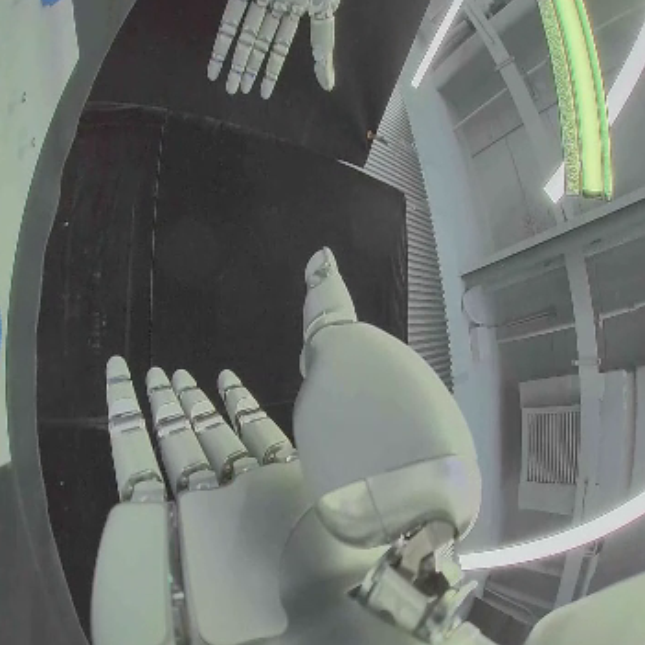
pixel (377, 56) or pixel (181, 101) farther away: Pixel (377, 56)
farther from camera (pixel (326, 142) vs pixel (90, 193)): Pixel (326, 142)
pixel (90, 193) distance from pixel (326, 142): 83 centimeters
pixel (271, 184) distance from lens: 75 centimeters
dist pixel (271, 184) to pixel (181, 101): 37 centimeters
